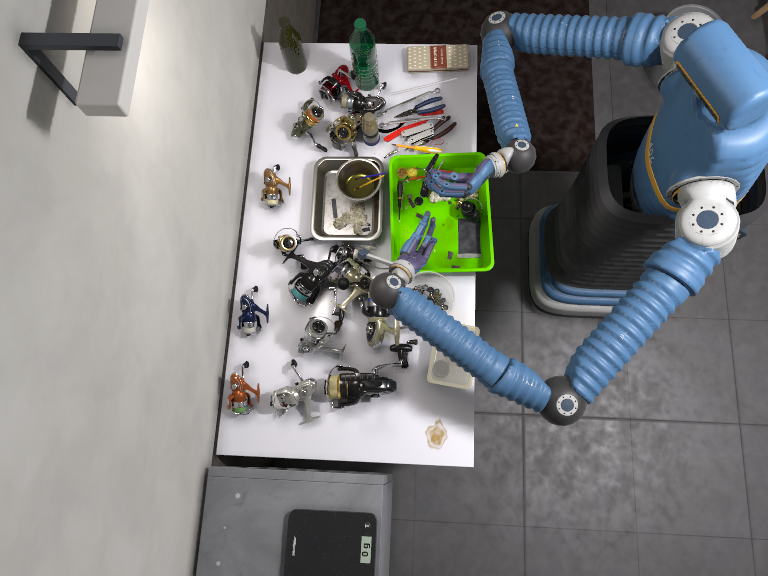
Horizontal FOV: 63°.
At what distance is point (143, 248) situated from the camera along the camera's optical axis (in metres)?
1.224

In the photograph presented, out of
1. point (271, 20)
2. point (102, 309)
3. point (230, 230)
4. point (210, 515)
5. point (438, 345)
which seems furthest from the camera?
point (271, 20)

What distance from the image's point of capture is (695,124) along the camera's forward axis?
1408 millimetres

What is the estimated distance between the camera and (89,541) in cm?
105.6

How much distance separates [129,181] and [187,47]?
43.0 centimetres

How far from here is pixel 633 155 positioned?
1828 mm

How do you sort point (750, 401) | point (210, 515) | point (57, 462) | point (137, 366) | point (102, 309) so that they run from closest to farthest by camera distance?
point (57, 462) < point (102, 309) < point (137, 366) < point (210, 515) < point (750, 401)

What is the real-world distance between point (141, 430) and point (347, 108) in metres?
1.107

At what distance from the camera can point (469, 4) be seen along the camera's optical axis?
2.915 metres

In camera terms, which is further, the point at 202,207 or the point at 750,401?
the point at 750,401

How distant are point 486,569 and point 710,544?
2.625ft

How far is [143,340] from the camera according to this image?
1238 mm

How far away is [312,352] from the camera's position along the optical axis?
1.706 metres

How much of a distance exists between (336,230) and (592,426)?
1.272m

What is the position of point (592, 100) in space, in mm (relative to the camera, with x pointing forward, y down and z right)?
(2750, -816, 908)

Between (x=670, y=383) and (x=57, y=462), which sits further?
(x=670, y=383)

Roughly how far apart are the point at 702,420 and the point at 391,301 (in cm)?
155.8

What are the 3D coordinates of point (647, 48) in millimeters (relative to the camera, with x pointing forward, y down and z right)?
(1608, -609, 670)

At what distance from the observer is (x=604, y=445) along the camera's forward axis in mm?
2356

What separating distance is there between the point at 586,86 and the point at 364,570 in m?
2.210

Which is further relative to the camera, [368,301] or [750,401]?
[750,401]

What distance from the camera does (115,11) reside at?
0.847m

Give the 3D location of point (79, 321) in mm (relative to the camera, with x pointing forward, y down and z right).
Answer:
(1002, 53, -483)
